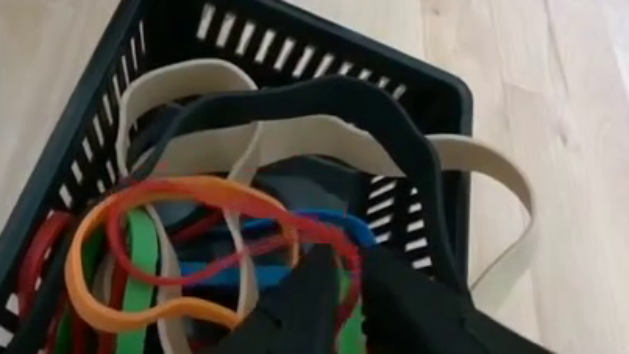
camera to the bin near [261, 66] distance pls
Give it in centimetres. 17.0 centimetres
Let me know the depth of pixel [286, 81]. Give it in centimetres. 17.4 centimetres
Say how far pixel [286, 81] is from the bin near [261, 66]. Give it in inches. 0.4 inches
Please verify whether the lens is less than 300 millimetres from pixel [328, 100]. yes
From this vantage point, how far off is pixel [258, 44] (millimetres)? 164 millimetres
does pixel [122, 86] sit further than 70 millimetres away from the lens yes
